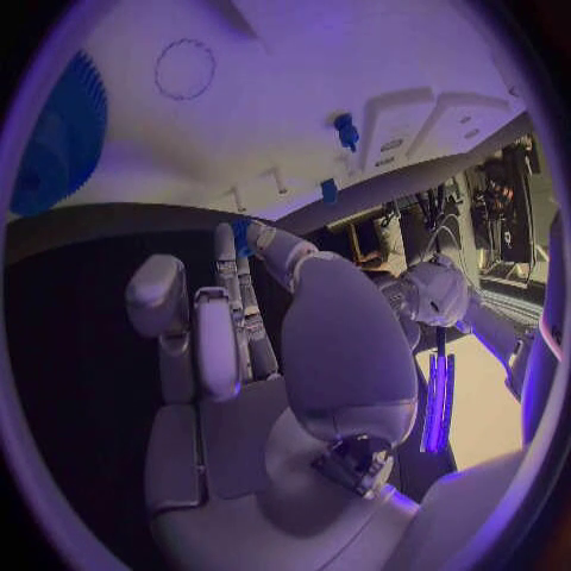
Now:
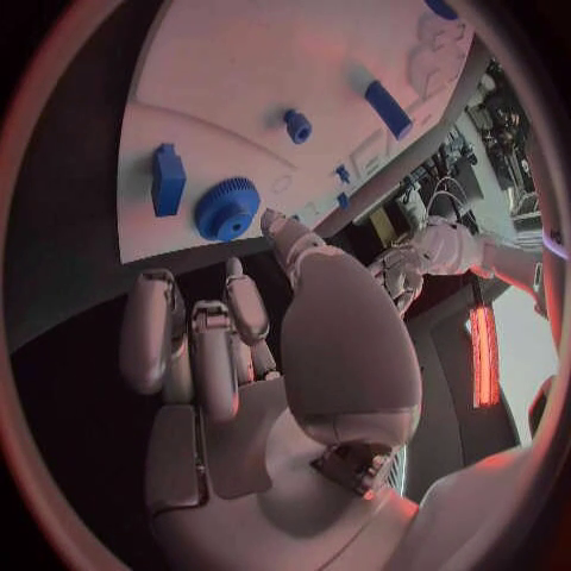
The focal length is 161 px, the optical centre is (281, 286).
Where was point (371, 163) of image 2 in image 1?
[389, 150]
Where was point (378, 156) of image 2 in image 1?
[403, 144]
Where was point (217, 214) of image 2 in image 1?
out of view
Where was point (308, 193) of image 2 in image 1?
[274, 145]
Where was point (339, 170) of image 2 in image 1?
[343, 125]
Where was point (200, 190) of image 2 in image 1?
out of view
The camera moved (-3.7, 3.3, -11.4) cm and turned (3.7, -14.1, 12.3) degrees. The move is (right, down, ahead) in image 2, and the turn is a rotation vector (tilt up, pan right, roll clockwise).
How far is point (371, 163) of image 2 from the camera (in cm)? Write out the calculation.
In image 1: (389, 150)
Lens distortion: too large to triangulate
Estimated depth: about 21.7 cm
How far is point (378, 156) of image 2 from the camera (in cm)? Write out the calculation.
In image 1: (403, 144)
Lens distortion: too large to triangulate
Estimated depth: about 20.5 cm
